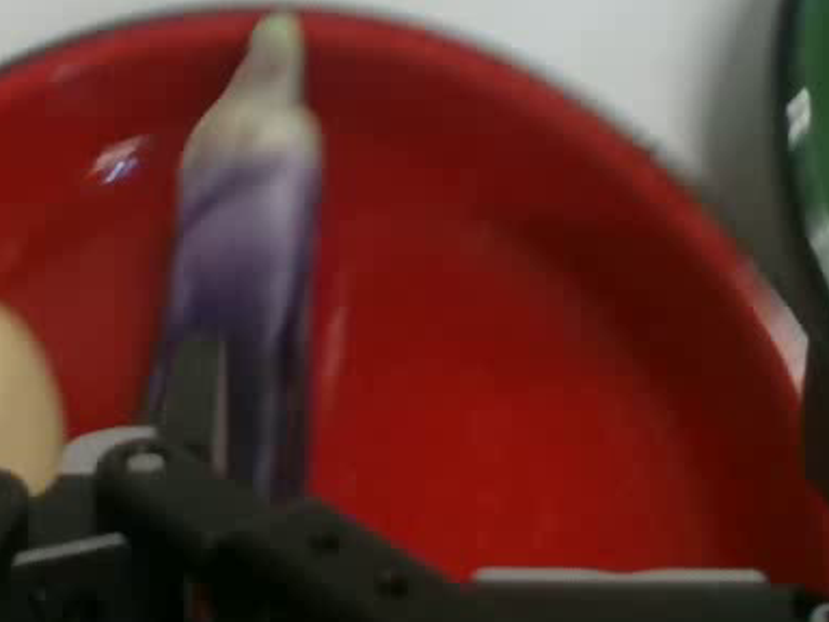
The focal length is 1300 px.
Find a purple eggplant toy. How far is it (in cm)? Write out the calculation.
Position in the image: (251, 160)
Endpoints: (175, 251), (311, 258)
Span in the image = √((311 − 175)² + (258 − 251)²) = 136 px
Physical span ≈ 2.7 cm
Distance from the camera = focal length × physical span / span in the image = 1300 × 2.7 / 136 = 25.8 cm
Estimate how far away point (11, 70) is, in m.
0.287
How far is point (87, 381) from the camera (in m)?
0.293
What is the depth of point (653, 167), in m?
0.253
